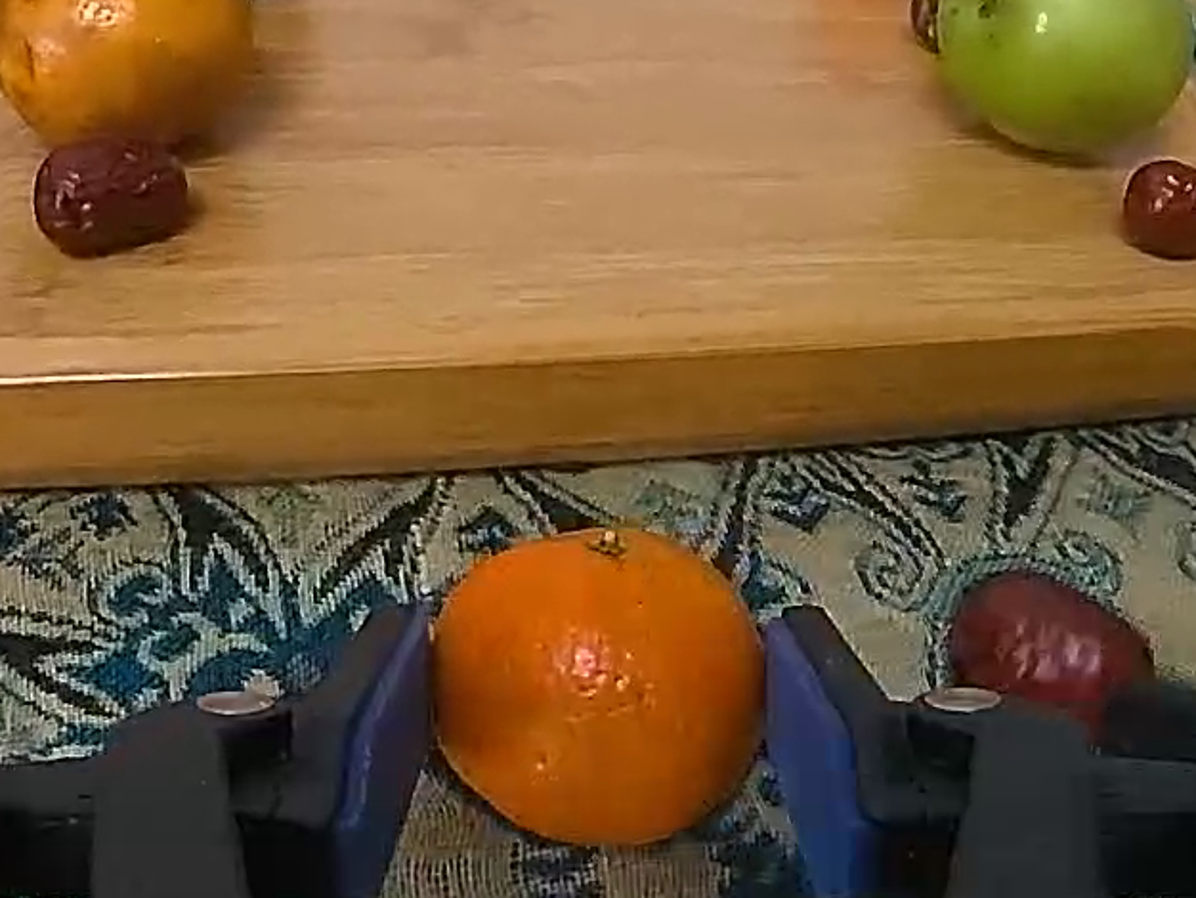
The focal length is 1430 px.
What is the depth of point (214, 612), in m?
0.201
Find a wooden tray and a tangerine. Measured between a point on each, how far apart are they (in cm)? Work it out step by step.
Wooden tray: at (574, 171), depth ≈ 29.8 cm
Tangerine: at (595, 662), depth ≈ 13.6 cm
Offset across the image ≈ 6.2 cm
Depth offset = 29.8 − 13.6 = 16.2 cm
Straight-line distance = √(offset across the image² + depth offset²) = √(6.2² + 16.2²) = 17.3 cm
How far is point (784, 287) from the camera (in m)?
0.270
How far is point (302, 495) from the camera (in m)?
0.223
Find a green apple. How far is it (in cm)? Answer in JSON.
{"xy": [1063, 6], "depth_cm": 29.3}
